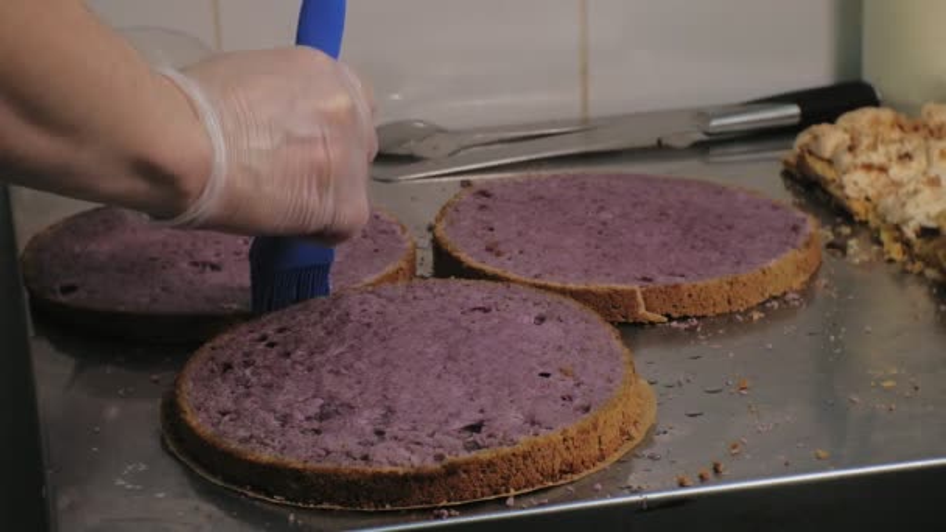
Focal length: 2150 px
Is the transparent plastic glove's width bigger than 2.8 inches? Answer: Yep.
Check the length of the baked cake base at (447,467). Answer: ~9.3 inches.
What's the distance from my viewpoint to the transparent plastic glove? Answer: ~41.8 inches.
